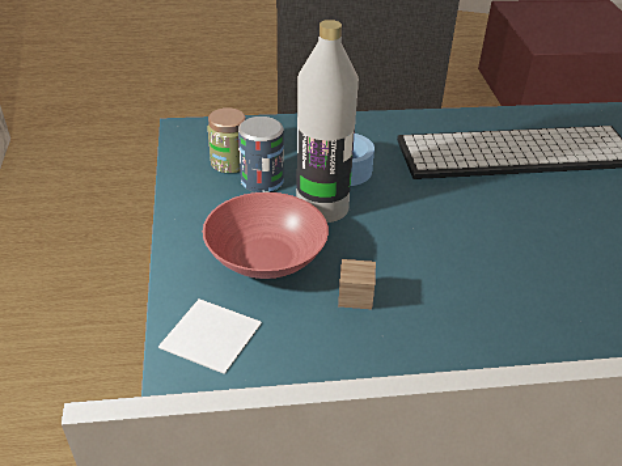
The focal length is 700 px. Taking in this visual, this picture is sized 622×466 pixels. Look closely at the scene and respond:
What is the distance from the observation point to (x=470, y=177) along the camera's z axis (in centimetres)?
125.9

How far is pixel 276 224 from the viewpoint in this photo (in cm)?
111.5

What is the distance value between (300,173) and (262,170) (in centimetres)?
8.7

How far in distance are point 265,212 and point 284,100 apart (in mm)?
1583

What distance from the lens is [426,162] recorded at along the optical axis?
1.26m

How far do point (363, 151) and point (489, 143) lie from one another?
246 millimetres

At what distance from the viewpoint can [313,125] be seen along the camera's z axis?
1038 mm

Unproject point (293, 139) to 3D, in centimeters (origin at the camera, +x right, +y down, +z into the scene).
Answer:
(-3.2, -17.7, 134.2)

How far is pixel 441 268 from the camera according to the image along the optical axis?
41.93 inches

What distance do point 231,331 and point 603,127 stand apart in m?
0.87

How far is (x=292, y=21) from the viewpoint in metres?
2.45

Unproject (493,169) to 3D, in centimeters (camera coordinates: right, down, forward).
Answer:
(32.6, -11.3, 125.7)

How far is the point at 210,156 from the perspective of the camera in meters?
1.25

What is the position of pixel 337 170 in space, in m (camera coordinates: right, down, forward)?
(0.040, -0.095, 1.087)

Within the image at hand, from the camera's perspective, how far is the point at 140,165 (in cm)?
274.4

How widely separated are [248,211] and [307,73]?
0.24m

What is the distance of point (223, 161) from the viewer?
122.6 centimetres

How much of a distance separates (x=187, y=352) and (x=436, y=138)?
2.175 ft
